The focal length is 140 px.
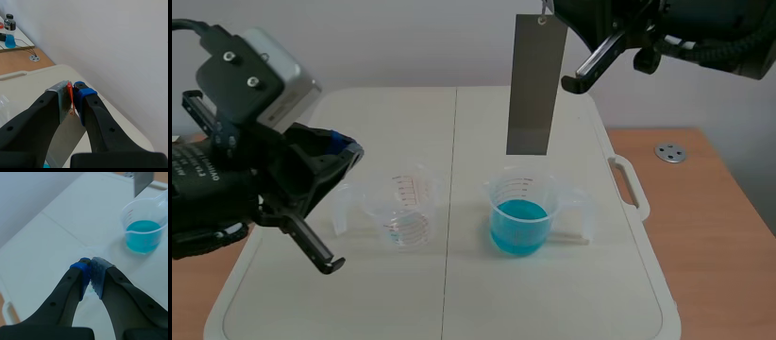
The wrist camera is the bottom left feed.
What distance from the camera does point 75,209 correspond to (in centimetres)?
47.1

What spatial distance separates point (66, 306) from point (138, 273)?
0.26 meters

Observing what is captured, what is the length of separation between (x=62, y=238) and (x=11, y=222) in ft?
1.14

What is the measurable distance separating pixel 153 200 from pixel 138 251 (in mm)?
111

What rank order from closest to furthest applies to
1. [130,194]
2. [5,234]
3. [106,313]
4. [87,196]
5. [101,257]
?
[106,313]
[101,257]
[130,194]
[87,196]
[5,234]

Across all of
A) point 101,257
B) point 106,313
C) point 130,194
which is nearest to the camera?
point 106,313

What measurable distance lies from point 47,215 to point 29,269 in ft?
0.71

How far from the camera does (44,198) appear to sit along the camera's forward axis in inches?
26.30

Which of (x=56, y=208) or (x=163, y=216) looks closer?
(x=163, y=216)

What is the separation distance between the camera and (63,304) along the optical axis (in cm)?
6.8

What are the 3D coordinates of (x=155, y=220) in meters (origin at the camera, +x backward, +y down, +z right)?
(-0.314, -0.080, 0.159)

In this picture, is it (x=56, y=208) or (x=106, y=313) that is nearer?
(x=106, y=313)

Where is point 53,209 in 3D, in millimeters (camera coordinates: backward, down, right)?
(-511, -173, -113)

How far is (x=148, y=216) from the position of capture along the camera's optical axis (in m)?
0.32

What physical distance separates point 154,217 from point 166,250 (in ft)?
0.25

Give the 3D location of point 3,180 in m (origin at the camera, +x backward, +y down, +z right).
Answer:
(-0.518, -0.293, -0.310)

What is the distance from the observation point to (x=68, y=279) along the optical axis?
91mm

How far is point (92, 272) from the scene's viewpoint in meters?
0.13

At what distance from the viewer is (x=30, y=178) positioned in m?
0.58

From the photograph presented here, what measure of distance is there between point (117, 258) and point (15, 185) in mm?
517

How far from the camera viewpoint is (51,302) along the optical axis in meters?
0.07

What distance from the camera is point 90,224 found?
415 mm

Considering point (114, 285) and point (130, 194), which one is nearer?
point (114, 285)
